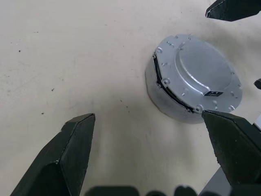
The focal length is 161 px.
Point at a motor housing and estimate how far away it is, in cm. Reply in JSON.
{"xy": [163, 104], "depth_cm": 14.1}
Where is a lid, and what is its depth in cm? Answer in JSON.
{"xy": [199, 75], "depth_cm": 13.7}
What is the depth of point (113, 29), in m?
0.175
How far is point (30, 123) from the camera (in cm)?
11.4
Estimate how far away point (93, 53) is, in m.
0.155
